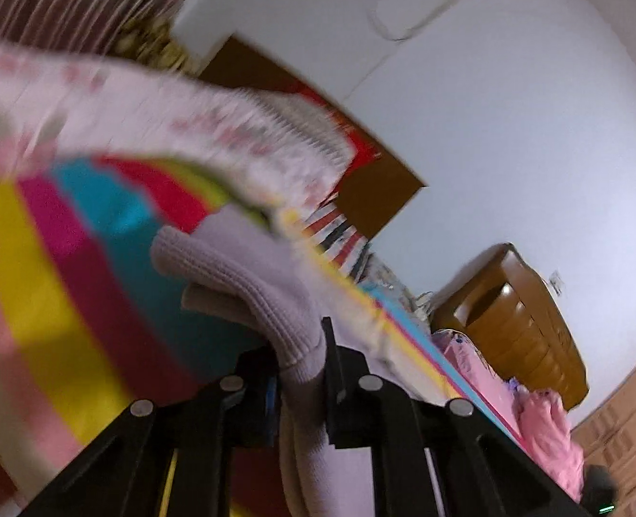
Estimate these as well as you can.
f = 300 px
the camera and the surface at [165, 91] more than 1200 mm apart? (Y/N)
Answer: N
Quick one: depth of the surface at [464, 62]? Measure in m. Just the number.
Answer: 1.285
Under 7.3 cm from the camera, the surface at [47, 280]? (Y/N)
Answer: N
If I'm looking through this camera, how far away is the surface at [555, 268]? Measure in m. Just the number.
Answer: 1.501
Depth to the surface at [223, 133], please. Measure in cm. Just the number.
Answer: 103.4
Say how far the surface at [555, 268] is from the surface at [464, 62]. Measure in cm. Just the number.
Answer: 140.6
